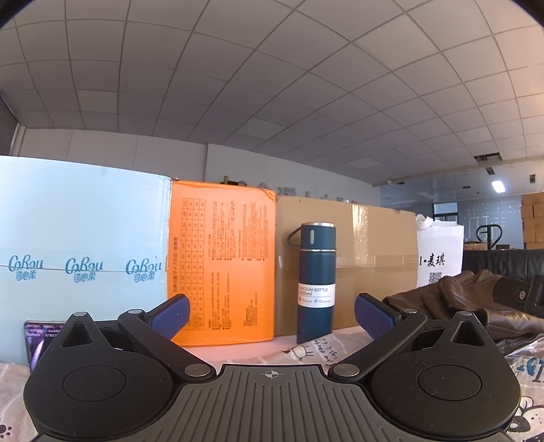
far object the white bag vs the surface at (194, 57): The surface at (194, 57)
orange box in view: Yes
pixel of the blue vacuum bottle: (316, 282)
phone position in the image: No phone in view
